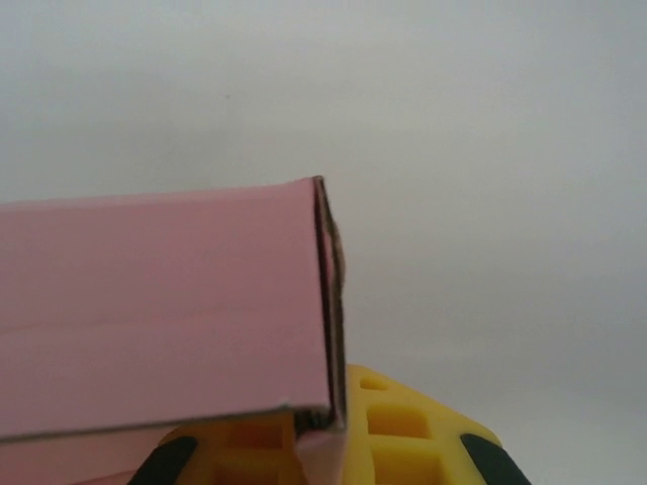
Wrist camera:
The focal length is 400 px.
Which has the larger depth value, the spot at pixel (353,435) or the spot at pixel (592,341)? spot at pixel (592,341)
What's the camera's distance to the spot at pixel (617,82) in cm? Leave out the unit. 30.4
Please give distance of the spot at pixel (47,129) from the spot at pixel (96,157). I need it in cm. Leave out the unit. 4.1
